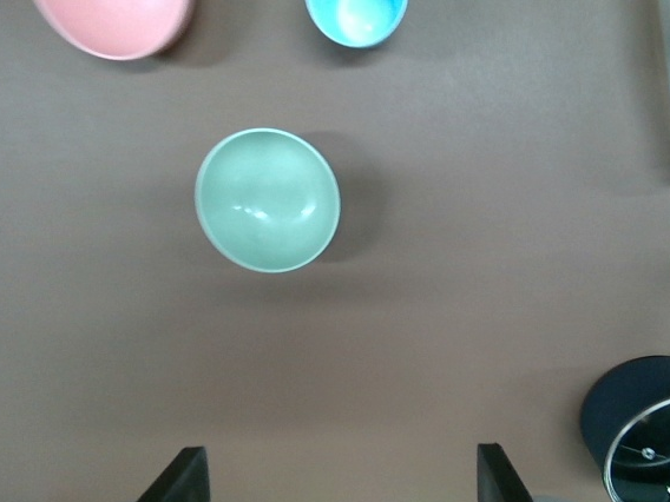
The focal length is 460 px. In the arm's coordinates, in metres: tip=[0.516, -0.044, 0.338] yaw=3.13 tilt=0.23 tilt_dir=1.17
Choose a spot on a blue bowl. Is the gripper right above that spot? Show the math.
Blue bowl: pixel (352, 22)
Going straight down, the gripper lands at: (388, 238)
Error right in the picture: about -0.033 m
Error up in the picture: about 0.204 m
Picture right, in the arm's axes = (cos(yaw), sin(yaw)) = (cos(3.13), sin(3.13)) = (-1.000, 0.012)
Picture up, in the arm's axes = (-sin(yaw), cos(yaw)) = (-0.012, -1.000)
Move = error right * picture right + error up * picture up = -0.033 * (-1.000, 0.012) + 0.204 * (-0.012, -1.000) = (0.031, -0.204) m
Target = tip + move = (0.516, -0.044) + (0.031, -0.204) = (0.547, -0.248) m
Length of the move = sqrt(0.031^2 + (-0.204)^2) = 0.206 m
Lined up (within 0.02 m)? 0.206 >= 0.02, so no
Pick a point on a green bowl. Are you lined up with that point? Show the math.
Green bowl: pixel (268, 195)
Going straight down, the gripper lands at: (388, 238)
Error right in the picture: about -0.123 m
Error up in the picture: about 0.048 m
Picture right, in the arm's axes = (cos(yaw), sin(yaw)) = (cos(3.13), sin(3.13)) = (-1.000, 0.012)
Picture up, in the arm's axes = (-sin(yaw), cos(yaw)) = (-0.012, -1.000)
Move = error right * picture right + error up * picture up = -0.123 * (-1.000, 0.012) + 0.048 * (-0.012, -1.000) = (0.122, -0.049) m
Target = tip + move = (0.516, -0.044) + (0.122, -0.049) = (0.638, -0.093) m
Length of the move = sqrt(0.122^2 + (-0.049)^2) = 0.131 m
Lined up (within 0.02 m)? 0.131 >= 0.02, so no
